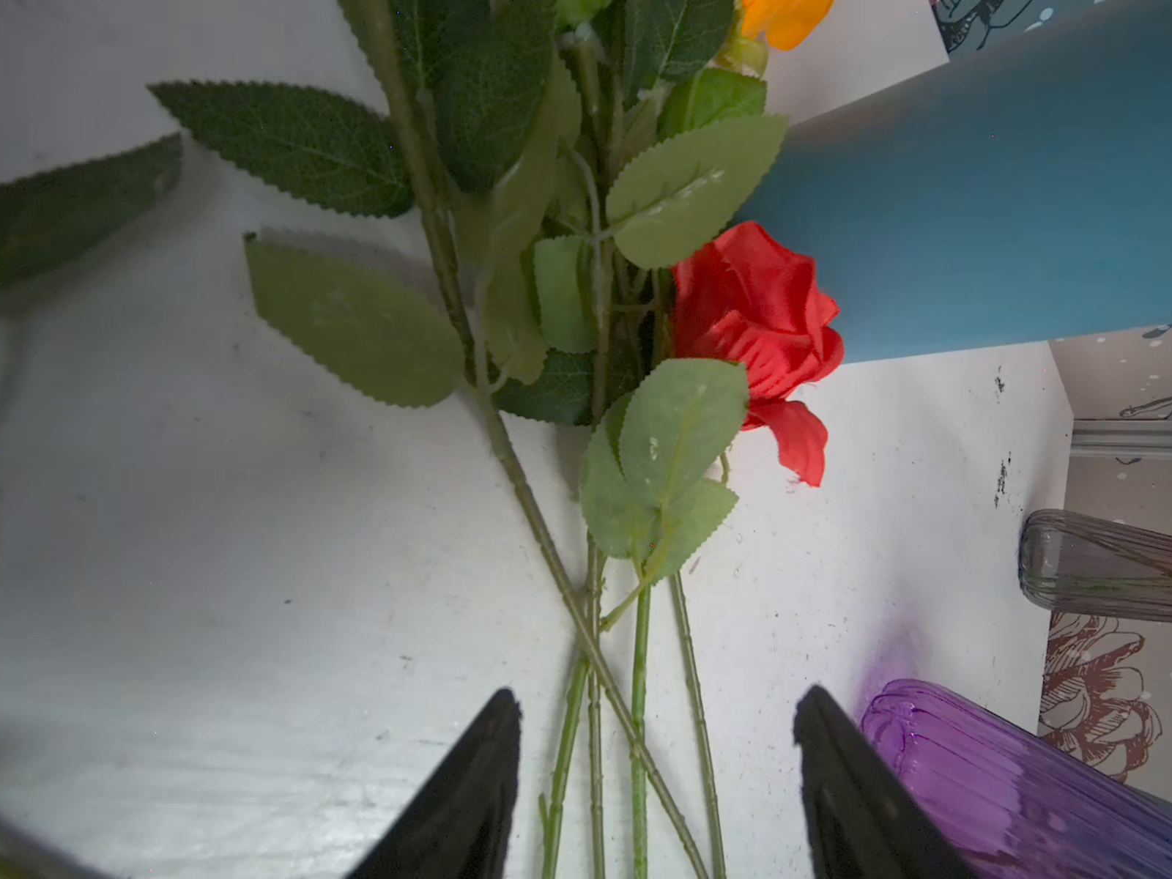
Question: If the close leaf seen at 305,138 drifted to the left in the image and the leaf-screened flower stem seen at 701,734 didn't move, would the two get closer horizontally?
Answer: No

Question: If the box drawn around the close leaf seen at 305,138 is expanded until it covers the leaf-screened flower stem seen at 701,734 too, which vertical edge of the box stays where it was, the right or left one?
Answer: Left

Question: After a quarter turn to the left, which edge would the vase seen at 1102,569 be closer to, the top or bottom?
Answer: Top

